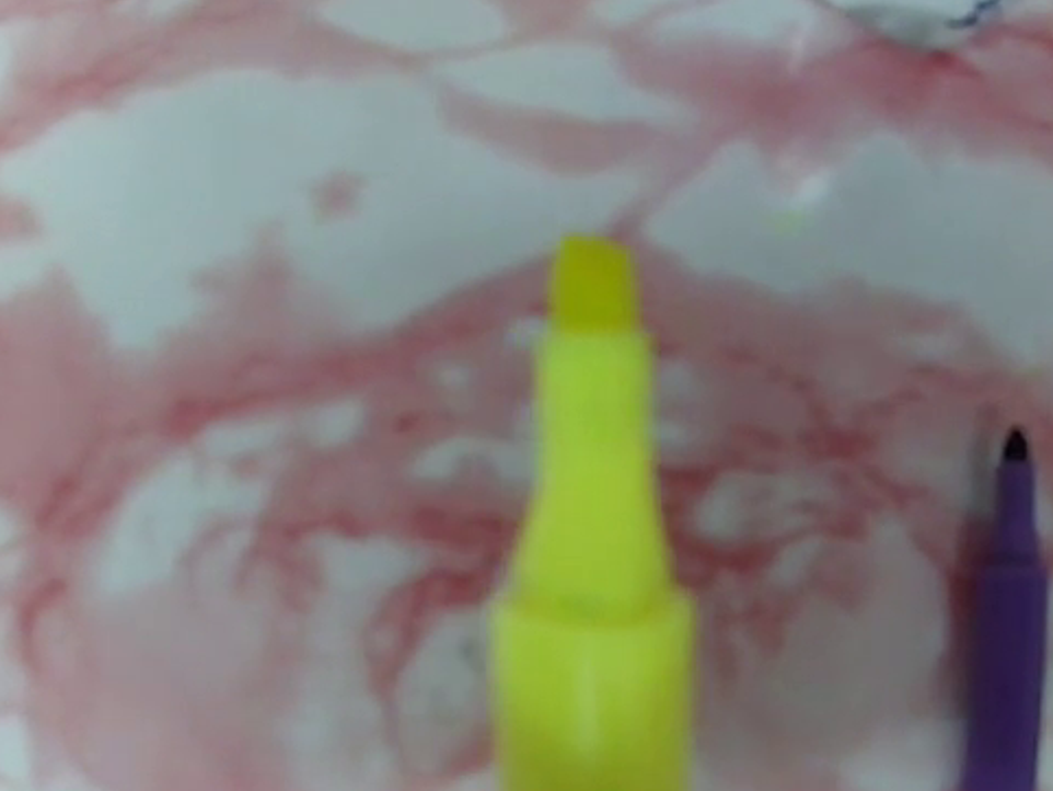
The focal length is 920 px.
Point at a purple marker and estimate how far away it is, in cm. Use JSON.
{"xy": [1010, 603], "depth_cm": 15.2}
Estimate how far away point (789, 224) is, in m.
0.168
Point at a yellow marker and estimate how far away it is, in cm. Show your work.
Pixel: (592, 627)
Endpoints: (495, 697), (688, 697)
Span in the image = 688 - 495 = 193 px
Real span ≈ 1.4 cm
Depth = focal length × real span / span in the image = 920 × 1.4 / 193 = 6.7 cm
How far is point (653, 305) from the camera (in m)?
0.162
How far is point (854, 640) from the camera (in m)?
0.160
